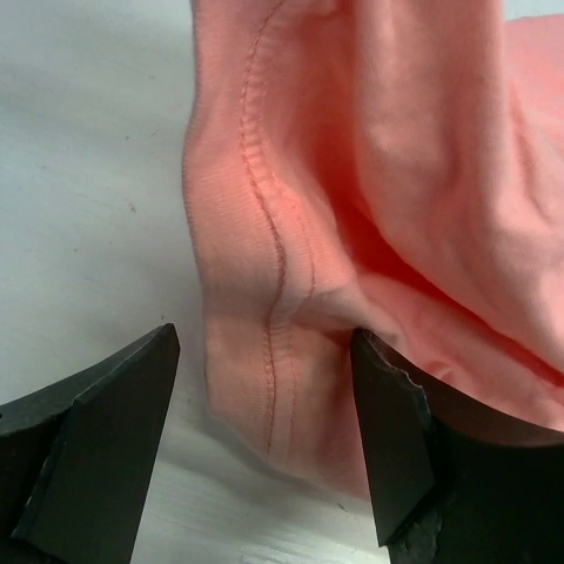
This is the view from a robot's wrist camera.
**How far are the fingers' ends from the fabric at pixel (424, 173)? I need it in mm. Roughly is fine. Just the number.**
71

